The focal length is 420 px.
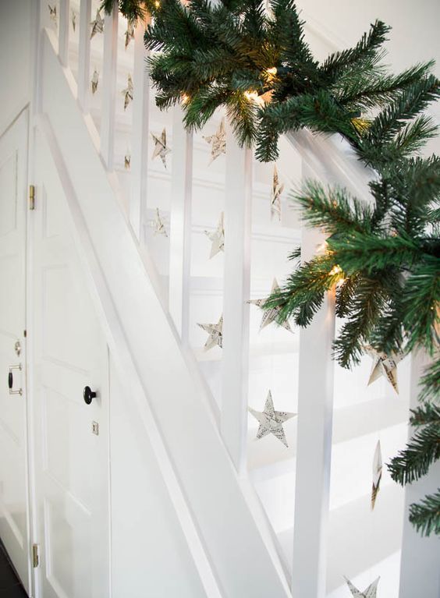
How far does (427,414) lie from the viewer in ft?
1.28

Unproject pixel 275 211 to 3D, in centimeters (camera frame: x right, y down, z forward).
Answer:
(10, -16, 74)

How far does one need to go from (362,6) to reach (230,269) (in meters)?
1.35

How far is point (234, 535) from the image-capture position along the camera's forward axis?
765mm

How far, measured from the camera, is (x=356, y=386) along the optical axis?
1.17 meters

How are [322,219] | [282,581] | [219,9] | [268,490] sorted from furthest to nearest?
[268,490], [282,581], [219,9], [322,219]

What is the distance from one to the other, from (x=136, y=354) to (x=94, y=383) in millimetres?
255

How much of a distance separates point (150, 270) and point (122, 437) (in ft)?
1.47

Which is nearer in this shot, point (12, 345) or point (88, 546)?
point (88, 546)

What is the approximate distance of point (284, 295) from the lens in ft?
1.56

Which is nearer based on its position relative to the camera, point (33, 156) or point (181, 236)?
point (181, 236)

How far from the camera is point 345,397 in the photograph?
117 centimetres

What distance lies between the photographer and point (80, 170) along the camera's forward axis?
128 cm

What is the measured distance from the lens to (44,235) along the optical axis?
1.55 metres

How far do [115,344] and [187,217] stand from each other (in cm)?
40

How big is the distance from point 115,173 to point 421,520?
106cm

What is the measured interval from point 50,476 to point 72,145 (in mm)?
1182

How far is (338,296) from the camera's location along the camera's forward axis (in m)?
0.57

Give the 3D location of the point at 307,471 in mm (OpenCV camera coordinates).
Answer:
(131, 257, 620)

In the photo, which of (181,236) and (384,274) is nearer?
(384,274)

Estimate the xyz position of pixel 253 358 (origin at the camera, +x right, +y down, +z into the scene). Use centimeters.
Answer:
(9, 15, 104)

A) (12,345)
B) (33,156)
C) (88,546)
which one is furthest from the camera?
(12,345)

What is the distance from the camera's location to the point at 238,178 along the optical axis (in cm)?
74
